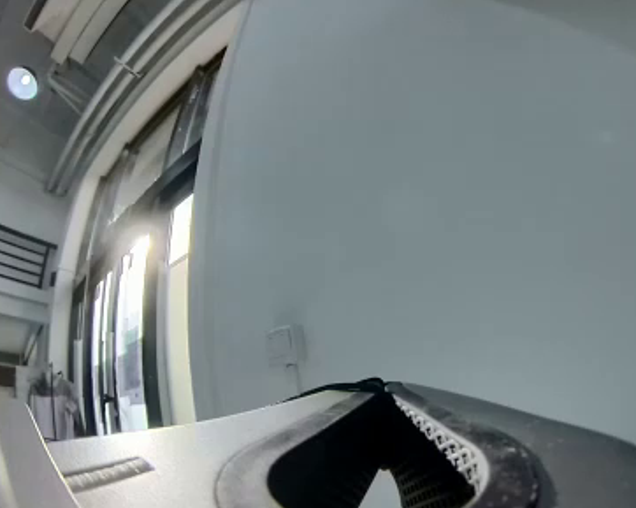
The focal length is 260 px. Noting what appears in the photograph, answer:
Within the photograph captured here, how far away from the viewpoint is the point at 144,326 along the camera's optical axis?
5.283 ft

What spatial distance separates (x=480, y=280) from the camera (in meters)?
0.407

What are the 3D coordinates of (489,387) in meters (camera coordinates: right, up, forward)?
(0.274, -0.229, 0.351)

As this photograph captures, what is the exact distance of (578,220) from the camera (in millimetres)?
323

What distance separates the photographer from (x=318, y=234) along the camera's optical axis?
0.644 meters

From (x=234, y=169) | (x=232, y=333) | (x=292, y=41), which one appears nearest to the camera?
(x=232, y=333)

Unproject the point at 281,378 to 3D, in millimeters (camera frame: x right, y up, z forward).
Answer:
(-91, -287, 594)

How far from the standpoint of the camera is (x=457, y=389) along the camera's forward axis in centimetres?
38.1

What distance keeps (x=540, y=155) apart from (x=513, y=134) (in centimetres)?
7.7

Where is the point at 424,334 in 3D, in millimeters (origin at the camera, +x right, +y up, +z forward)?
(189, -150, 442)

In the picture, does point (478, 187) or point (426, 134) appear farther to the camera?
point (426, 134)

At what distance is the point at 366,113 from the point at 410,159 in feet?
0.731

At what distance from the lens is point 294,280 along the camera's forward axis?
0.649m

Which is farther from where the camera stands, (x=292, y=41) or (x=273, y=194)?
(x=292, y=41)

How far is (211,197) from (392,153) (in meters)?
0.683

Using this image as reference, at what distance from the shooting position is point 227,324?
0.741 m

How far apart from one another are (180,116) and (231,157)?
2.033 meters

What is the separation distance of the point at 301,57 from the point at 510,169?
96.6cm

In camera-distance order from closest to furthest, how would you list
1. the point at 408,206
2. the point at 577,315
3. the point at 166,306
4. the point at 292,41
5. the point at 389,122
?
the point at 577,315, the point at 408,206, the point at 389,122, the point at 292,41, the point at 166,306

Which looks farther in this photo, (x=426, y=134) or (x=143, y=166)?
(x=143, y=166)

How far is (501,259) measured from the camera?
0.394m

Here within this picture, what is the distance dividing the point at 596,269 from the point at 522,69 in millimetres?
527

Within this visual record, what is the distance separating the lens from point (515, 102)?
1.449 ft
